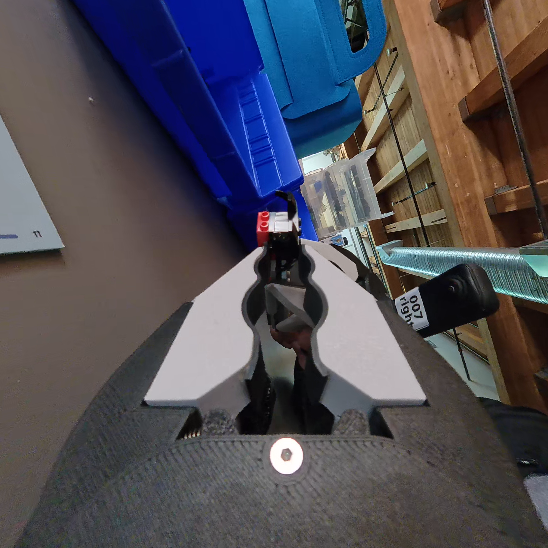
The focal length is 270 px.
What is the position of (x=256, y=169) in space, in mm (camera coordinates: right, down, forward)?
(-20, -122, 315)

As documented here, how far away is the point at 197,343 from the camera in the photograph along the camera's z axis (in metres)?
0.079

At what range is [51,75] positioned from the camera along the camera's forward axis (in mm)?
130

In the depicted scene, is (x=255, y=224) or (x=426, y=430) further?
(x=255, y=224)

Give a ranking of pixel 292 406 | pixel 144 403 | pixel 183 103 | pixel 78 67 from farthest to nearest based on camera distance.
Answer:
1. pixel 292 406
2. pixel 183 103
3. pixel 78 67
4. pixel 144 403

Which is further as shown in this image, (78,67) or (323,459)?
(78,67)

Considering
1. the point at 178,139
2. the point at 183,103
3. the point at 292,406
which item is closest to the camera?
the point at 183,103

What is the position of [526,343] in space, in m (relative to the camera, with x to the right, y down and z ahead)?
(3.338, 0.929, 3.357)

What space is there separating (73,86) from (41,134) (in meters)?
0.049

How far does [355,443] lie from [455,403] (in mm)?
29

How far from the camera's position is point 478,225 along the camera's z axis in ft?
11.060

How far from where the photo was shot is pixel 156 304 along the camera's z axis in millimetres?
148

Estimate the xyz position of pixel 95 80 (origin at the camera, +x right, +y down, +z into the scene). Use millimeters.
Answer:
(-105, -113, 163)

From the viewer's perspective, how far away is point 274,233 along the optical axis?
0.142m

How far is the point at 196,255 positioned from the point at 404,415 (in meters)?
0.189

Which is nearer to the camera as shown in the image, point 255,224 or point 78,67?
point 78,67

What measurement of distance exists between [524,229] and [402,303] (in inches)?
167.24

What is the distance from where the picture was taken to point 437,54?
10.788 ft

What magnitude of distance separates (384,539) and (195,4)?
20.61 inches

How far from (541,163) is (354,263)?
3889 millimetres

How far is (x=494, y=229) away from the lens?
3.343 meters

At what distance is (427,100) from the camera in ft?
11.003

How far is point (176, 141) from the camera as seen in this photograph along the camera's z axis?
241 mm
